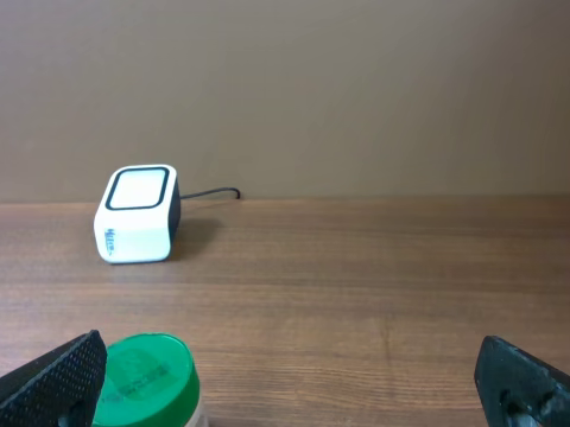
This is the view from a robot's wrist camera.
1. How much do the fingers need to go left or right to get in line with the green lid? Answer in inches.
3.0 inches left
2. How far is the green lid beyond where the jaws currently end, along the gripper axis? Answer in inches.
2.9 inches
